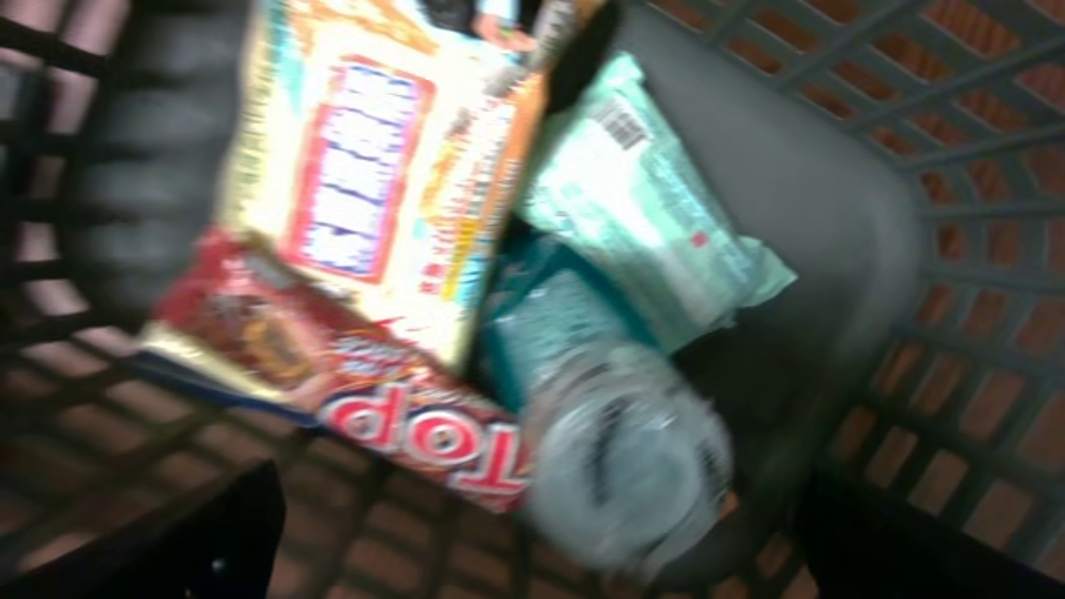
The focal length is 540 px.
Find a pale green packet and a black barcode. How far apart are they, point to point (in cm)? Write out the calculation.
Pale green packet: at (619, 197), depth ≈ 22.5 cm
Black barcode: at (623, 125), depth ≈ 22.4 cm
Offset across the image ≈ 3.0 cm
Depth offset = 22.5 - 22.4 = 0.1 cm
Straight-line distance = sqrt(offset across the image^2 + depth offset^2) = sqrt(3.0^2 + 0.1^2) = 3.0 cm
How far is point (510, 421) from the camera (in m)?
0.230
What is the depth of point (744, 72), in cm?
23.4
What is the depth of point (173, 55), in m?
0.232
